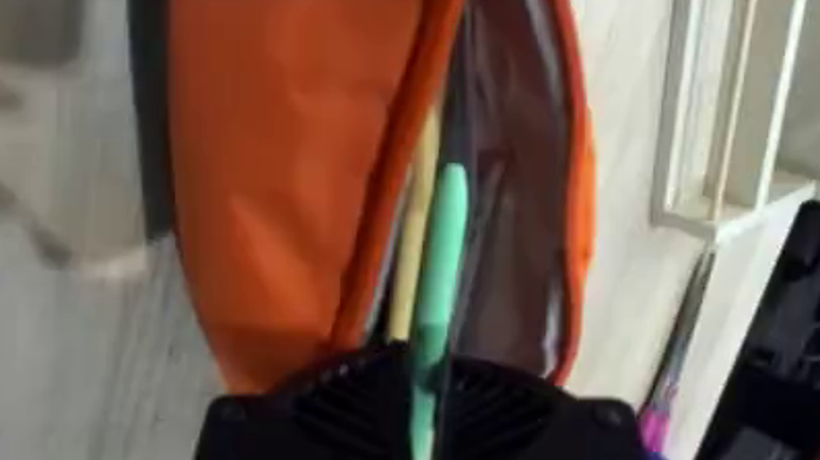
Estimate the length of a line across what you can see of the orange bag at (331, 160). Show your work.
True size ≈ 13.5 cm
Edges: (146, 168), (590, 150)
Apparent size = √((590 − 146)² + (168 − 150)²) = 444 px
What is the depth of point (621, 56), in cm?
35.3
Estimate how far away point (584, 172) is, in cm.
21.5
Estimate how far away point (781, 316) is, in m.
2.700
